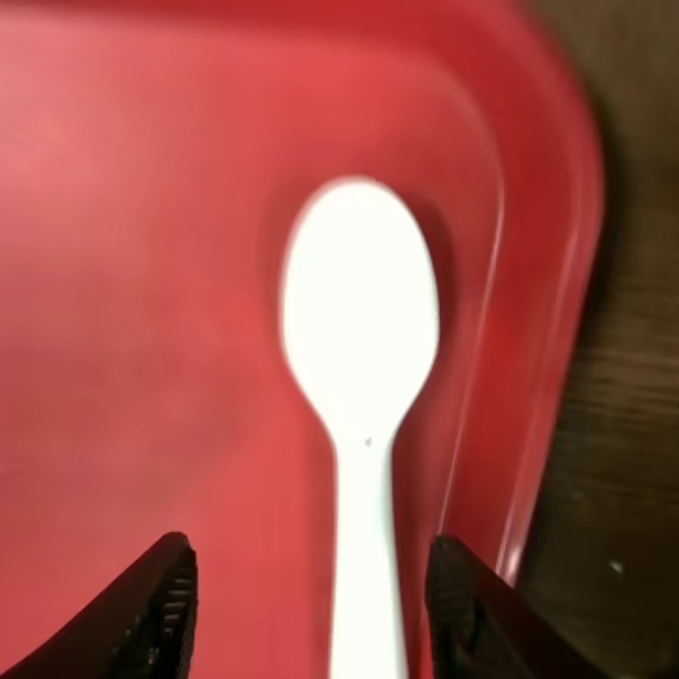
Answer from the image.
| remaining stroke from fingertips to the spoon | 50 millimetres. |
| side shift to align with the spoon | Right: 10 millimetres. |
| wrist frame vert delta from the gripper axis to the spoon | Up: 29 millimetres. |
